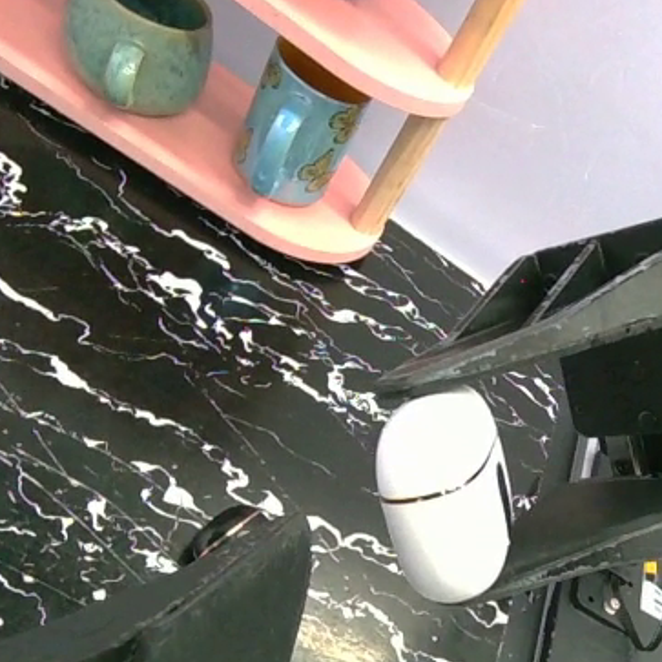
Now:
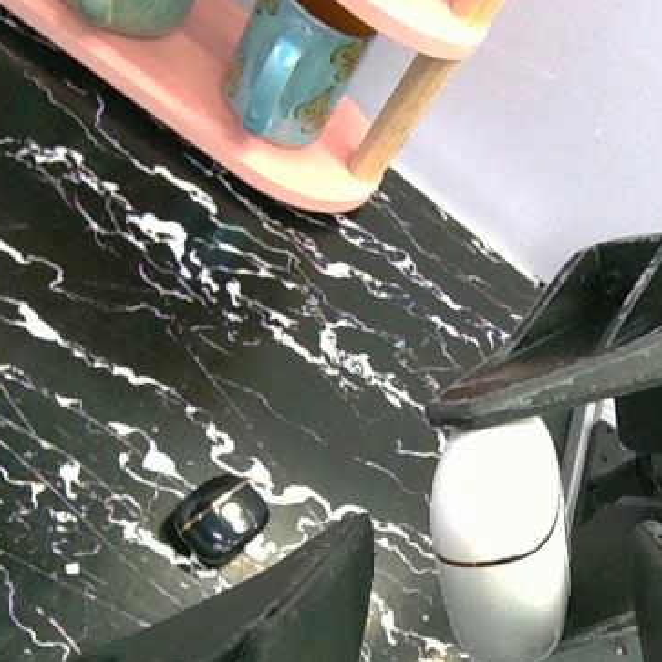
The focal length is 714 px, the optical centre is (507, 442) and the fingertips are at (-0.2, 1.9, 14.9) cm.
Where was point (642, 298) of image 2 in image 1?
[566, 289]
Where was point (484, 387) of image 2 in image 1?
[422, 364]
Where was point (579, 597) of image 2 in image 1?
[519, 546]
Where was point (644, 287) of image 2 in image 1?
[568, 279]
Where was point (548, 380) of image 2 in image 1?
[473, 353]
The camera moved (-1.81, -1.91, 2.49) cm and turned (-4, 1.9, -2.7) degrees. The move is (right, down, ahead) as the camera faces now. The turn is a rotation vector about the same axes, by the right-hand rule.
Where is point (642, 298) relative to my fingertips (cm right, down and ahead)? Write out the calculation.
Match in image 1: (566, 289)
Lens distortion: small
With the camera's turn undone = (566, 289) rotated by (4, -1.9, 2.7) degrees = (551, 239)
Parallax in x = 551 - 642 = -91 px
Pixels from centre = 551 - 507 = 44 px
Depth = (focal length · move right - pixels from centre · move ahead) / parallax = (714 · (-1.81) - 44 · 2.49) / (-91) = (-1292.34 - 109.56) / (-91) = -1401.9 / (-91) = 15.4 cm
Right of the camera = (x - centre x) · depth / focal length = (642 - 507) · 15.4 / 714 = 2.9 cm
Down from the camera = (y - centre y) · depth / focal length = (298 - 442) · 15.4 / 714 = -3.1 cm
From the fingertips = (right, down, depth) - fingertips = (2.9, -3.1, 15.4) - (-0.2, 1.9, 14.9) = (3.1, -5.0, 0.5) cm
Between the fingers? no
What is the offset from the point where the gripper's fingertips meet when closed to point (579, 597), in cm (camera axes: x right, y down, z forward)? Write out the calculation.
Match in image 1: (519, 546)
Lens distortion: small
With the camera's turn undone = (519, 546) rotated by (4, -1.9, 2.7) degrees = (492, 495)
Parallax in y = 495 - 597 = -102 px
Pixels from centre = 495 - 442 = 53 px
Depth = (focal length · move down - pixels from centre · move ahead) / parallax = (714 · (-1.91) - 53 · 2.49) / (-102) = (-1363.74 - 131.97) / (-102) = -1495.71 / (-102) = 14.7 cm
Right of the camera = (x - centre x) · depth / focal length = (579 - 507) · 14.7 / 714 = 1.5 cm
Down from the camera = (y - centre y) · depth / focal length = (597 - 442) · 14.7 / 714 = 3.2 cm
From the fingertips = (right, down, depth) - fingertips = (1.5, 3.2, 14.7) - (-0.2, 1.9, 14.9) = (1.7, 1.3, -0.2) cm
Between the fingers? yes
